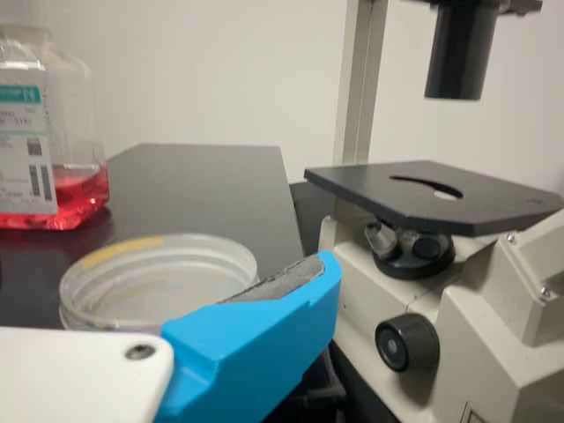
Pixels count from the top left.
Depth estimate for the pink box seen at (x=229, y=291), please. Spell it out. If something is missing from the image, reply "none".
none

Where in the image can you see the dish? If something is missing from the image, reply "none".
(x=159, y=275)

